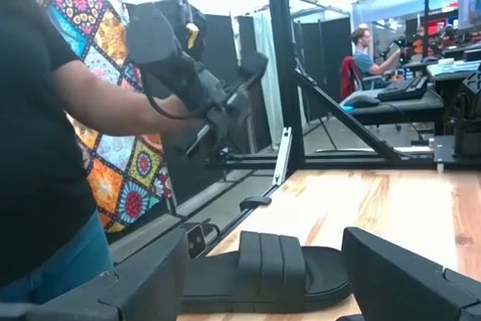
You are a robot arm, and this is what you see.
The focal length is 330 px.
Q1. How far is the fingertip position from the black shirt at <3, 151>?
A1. approx. 42.5cm

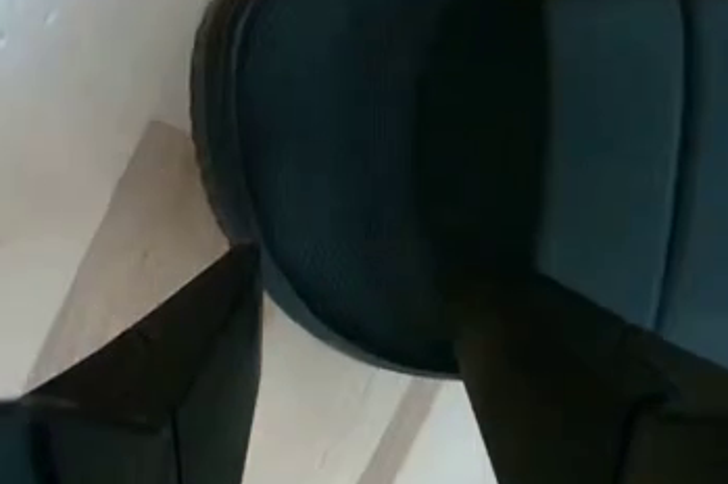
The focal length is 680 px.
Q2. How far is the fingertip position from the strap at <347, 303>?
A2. approx. 2.9cm

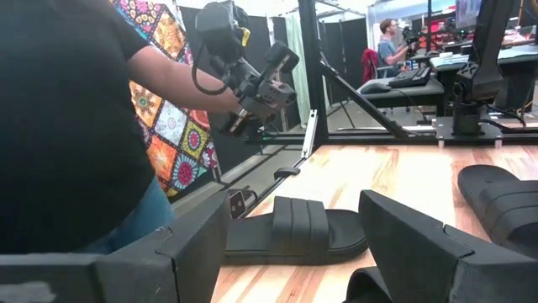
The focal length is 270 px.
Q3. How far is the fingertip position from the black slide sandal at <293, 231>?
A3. approx. 26.9cm

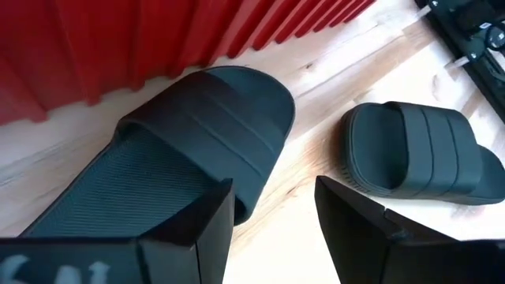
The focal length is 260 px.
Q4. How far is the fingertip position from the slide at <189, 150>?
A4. approx. 6.2cm

